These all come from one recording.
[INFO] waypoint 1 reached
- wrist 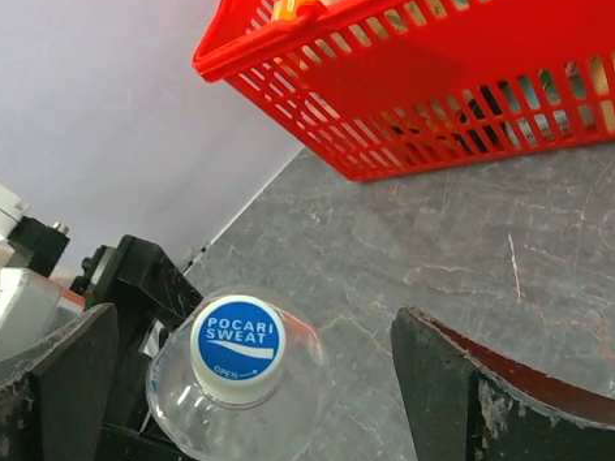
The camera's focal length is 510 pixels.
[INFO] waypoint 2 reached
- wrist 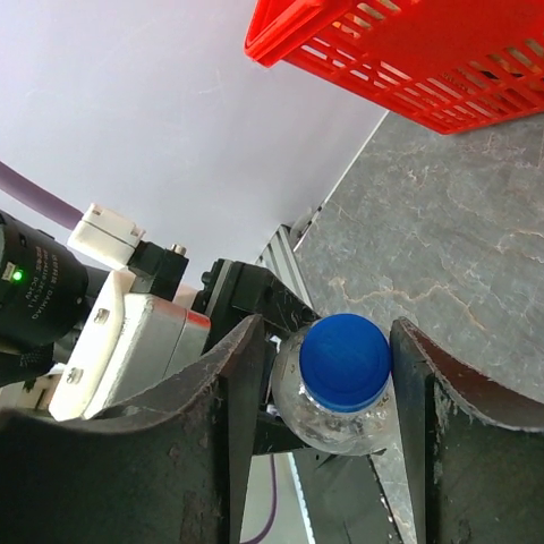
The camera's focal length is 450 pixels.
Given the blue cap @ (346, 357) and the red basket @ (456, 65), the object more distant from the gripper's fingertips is the red basket.
